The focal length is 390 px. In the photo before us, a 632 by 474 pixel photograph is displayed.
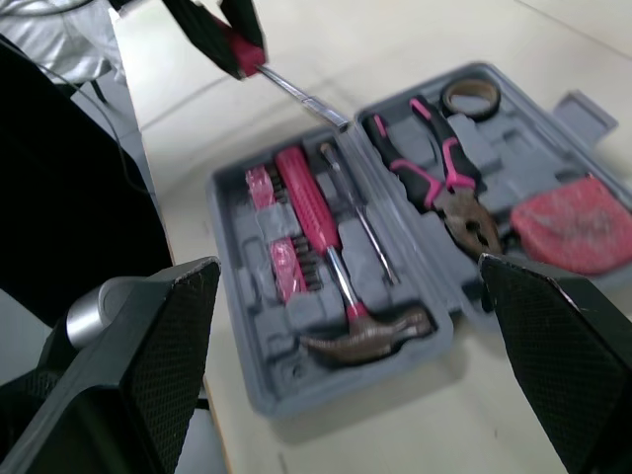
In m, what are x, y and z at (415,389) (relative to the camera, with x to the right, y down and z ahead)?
(0.052, 0.081, 0.205)

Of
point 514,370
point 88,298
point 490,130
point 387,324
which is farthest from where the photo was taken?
point 88,298

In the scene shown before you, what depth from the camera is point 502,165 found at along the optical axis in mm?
260

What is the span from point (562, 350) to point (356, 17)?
1.463 feet

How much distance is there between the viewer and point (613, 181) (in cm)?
22.9

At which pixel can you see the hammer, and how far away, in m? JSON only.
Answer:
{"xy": [336, 267], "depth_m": 0.246}

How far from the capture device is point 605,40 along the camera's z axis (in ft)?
1.072

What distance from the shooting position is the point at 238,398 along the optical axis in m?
0.228

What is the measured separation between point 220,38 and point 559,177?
239 millimetres

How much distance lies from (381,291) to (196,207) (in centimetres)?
18.0

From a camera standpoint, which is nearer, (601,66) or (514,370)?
(514,370)

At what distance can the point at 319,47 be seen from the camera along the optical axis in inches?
16.19

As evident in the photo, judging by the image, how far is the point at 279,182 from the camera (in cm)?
30.5

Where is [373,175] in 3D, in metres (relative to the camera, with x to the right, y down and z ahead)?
(0.040, -0.044, 0.276)

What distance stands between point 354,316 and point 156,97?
0.359 meters

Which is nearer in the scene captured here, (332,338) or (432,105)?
(332,338)

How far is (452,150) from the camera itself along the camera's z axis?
0.269 metres

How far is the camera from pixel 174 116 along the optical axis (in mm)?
410
